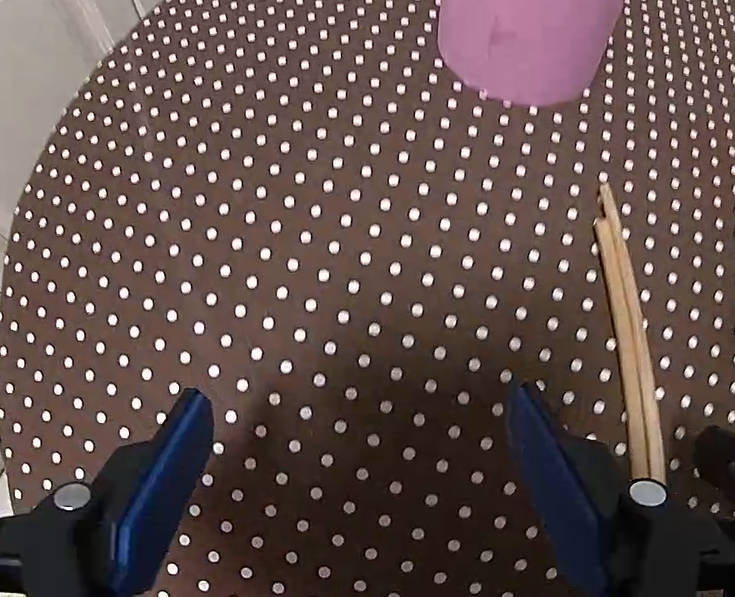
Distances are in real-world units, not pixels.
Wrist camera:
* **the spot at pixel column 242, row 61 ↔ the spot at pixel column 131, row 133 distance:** 6.3 cm
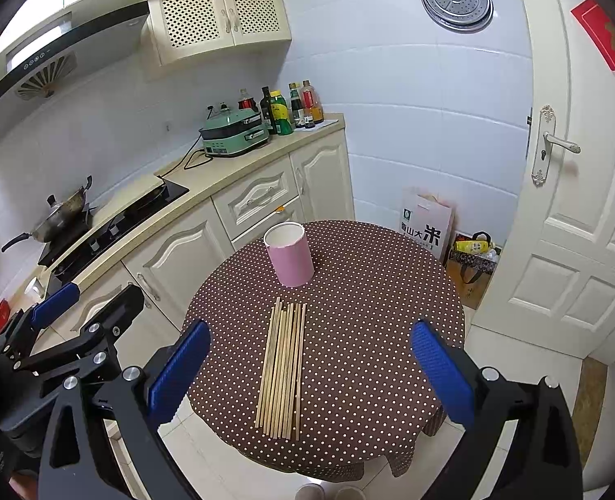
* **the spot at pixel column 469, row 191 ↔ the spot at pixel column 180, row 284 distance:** 127.4 cm
